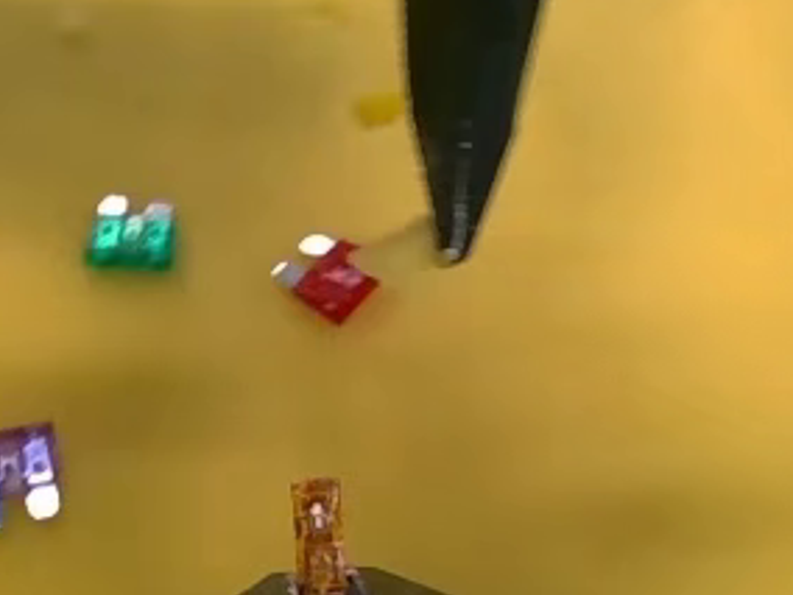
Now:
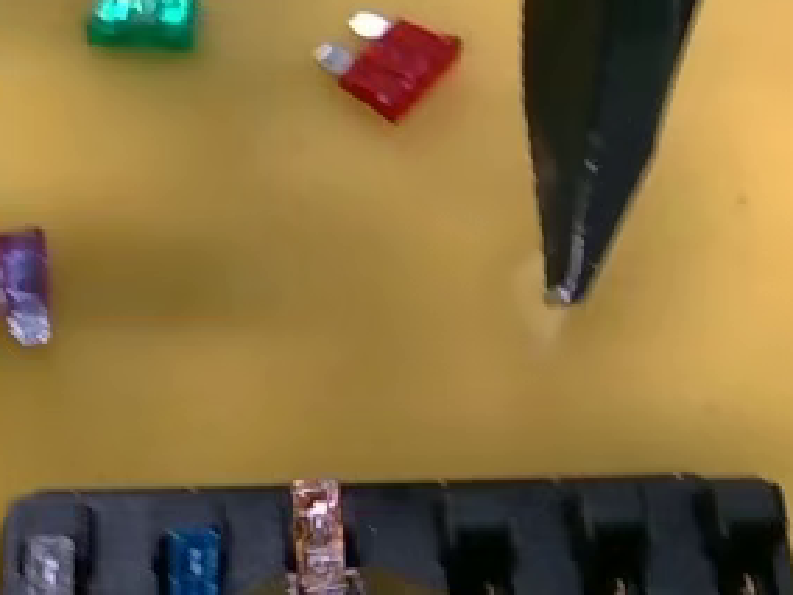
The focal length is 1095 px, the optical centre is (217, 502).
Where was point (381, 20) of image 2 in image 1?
[326, 240]
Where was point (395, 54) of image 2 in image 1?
[337, 268]
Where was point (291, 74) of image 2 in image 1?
[253, 290]
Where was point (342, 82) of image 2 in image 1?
[294, 292]
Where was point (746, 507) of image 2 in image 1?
out of view
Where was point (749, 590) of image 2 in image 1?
out of view
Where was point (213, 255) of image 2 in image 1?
[192, 439]
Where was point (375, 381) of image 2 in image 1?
hidden
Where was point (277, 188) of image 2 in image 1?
[244, 382]
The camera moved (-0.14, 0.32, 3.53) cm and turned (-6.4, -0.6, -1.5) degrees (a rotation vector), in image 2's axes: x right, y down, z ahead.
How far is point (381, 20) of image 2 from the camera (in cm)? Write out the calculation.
Same point in image 1: (326, 240)
Lens distortion: small
With the camera's turn undone = (326, 240) rotated by (6.4, 0.6, 1.5) degrees = (350, 109)
Disparity in y = 109 - 20 = 89 px
Pixels from centre = 109 - 502 = -393 px
Depth = (focal length * move down - pixels from centre * move ahead) / disparity = (1095 * 0.32 - (-393) * 3.53) / 89 = (350.4 - (-1387.29)) / 89 = 1737.69 / 89 = 19.5 cm
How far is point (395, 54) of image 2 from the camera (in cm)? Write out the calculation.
Same point in image 1: (337, 268)
Lens distortion: small
With the camera's turn undone = (337, 268) rotated by (6.4, 0.6, 1.5) degrees = (360, 140)
Disparity in y = 140 - 54 = 86 px
Pixels from centre = 140 - 502 = -362 px
Depth = (focal length * move down - pixels from centre * move ahead) / disparity = (1095 * 0.32 - (-362) * 3.53) / 86 = (350.4 - (-1277.86)) / 86 = 1628.26 / 86 = 18.9 cm
